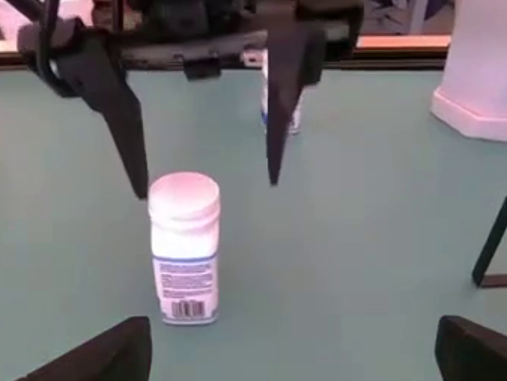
Q: Before I do anything, I need to know how wide the bottle is. Answer in centimetres. Leave out the unit.
A: 3.7
